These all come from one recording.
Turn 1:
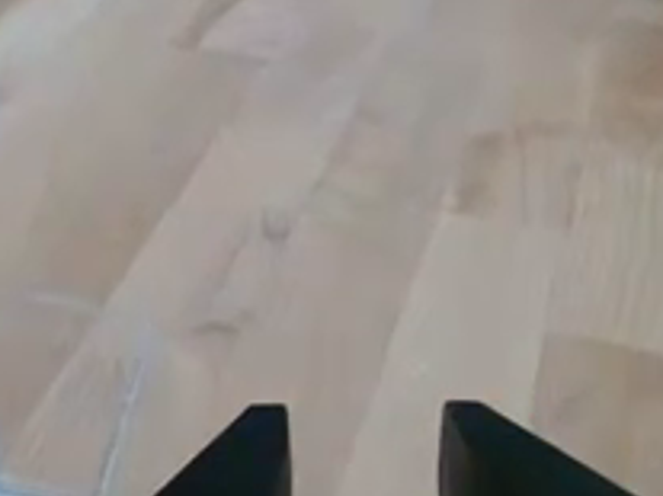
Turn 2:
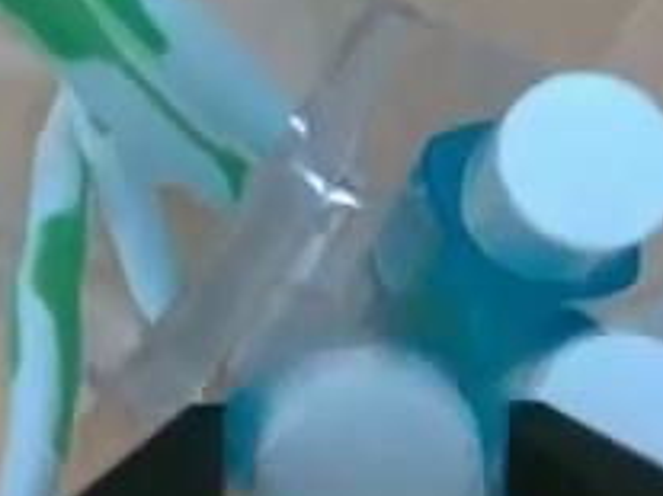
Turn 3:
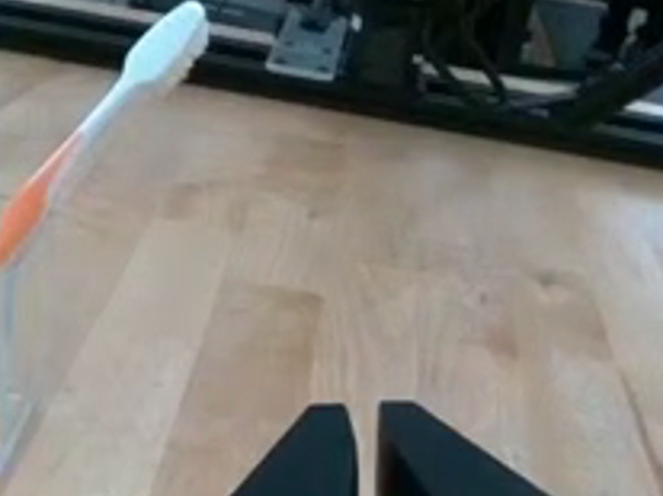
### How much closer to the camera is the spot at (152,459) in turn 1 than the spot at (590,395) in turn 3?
161 millimetres.

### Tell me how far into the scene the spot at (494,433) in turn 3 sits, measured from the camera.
415 millimetres.

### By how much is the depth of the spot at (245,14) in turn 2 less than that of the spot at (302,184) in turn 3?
384 millimetres.

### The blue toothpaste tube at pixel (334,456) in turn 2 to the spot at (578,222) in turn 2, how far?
35 millimetres.

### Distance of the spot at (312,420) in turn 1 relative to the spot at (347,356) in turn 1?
28 millimetres.

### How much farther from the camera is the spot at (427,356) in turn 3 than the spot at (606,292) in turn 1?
110 millimetres.

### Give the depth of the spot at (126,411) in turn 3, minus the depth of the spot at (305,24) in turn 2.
158 millimetres.

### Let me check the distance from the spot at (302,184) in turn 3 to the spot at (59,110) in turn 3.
170 millimetres.

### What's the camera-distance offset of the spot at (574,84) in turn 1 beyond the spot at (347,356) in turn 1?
120 millimetres.

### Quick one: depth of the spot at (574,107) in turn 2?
112 millimetres.

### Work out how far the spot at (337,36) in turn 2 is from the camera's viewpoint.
226 millimetres.

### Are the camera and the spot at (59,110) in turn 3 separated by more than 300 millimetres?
Yes.

